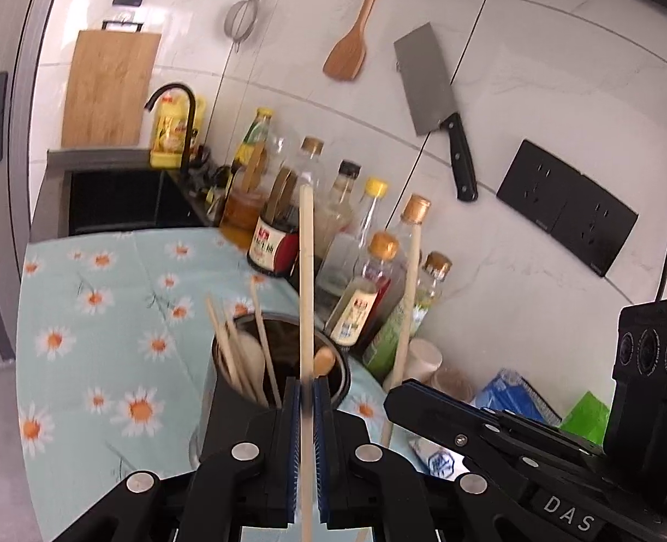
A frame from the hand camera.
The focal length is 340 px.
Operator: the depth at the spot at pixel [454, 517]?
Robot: about 5.9 cm
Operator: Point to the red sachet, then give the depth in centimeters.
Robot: I can't see the red sachet here.
